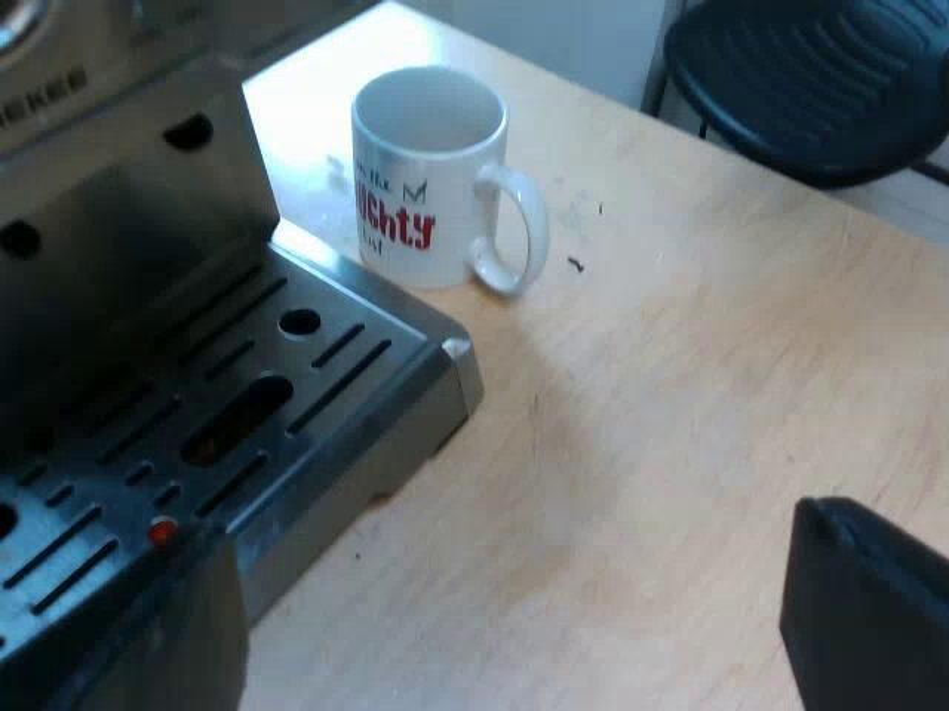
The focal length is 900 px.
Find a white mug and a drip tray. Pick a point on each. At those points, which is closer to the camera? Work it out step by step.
White mug: pixel (430, 126), depth: about 50.3 cm
Drip tray: pixel (301, 385), depth: about 38.4 cm
Compare the depths: 38.4 < 50.3
Closer to the camera: drip tray
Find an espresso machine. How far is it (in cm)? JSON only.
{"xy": [215, 391], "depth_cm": 38.0}
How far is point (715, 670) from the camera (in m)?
0.379
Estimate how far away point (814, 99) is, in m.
1.087
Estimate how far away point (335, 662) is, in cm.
36.7
